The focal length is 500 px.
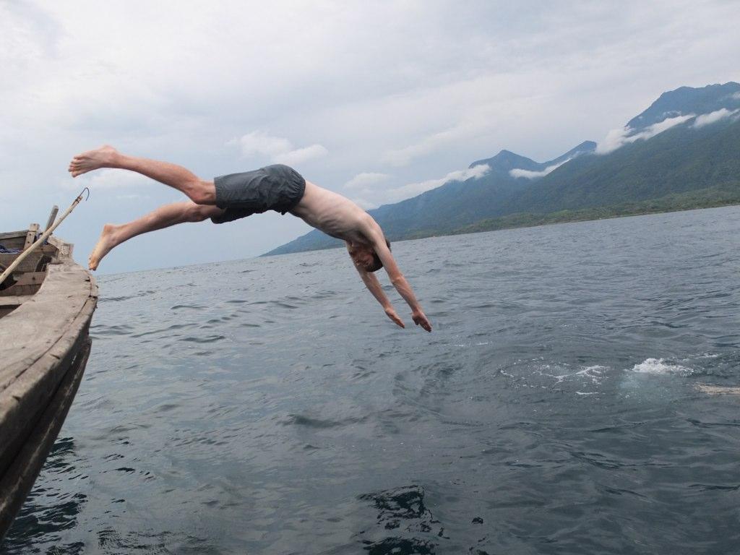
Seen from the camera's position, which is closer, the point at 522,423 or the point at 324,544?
the point at 324,544

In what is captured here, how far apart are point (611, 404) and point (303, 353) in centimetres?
767

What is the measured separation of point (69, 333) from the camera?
416 centimetres

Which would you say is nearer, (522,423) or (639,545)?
(639,545)

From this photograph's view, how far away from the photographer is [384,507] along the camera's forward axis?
5.76 metres

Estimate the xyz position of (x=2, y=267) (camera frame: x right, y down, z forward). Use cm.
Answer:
(-784, -21, 1058)

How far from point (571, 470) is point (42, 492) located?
22.6ft

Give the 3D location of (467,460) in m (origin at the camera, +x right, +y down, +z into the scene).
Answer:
(1.32, 2.48, 6.72)

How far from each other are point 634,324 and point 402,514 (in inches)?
407

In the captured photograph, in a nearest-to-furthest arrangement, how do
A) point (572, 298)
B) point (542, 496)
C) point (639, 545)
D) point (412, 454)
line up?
point (639, 545) → point (542, 496) → point (412, 454) → point (572, 298)

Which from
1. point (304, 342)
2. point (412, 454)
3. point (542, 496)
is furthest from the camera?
point (304, 342)

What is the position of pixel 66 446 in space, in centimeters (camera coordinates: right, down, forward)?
(-494, 276, 806)

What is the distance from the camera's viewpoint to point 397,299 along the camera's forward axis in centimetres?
2298

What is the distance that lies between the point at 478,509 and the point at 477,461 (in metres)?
1.11

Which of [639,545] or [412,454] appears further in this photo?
[412,454]

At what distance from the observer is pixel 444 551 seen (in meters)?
4.89

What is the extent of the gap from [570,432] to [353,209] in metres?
4.57

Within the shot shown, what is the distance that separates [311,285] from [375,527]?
1177 inches

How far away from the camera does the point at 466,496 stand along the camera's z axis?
19.3 feet

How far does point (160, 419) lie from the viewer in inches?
358

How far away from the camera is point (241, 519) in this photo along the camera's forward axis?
572 cm

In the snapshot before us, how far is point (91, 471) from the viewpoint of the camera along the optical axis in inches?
282

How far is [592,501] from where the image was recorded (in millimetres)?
5523
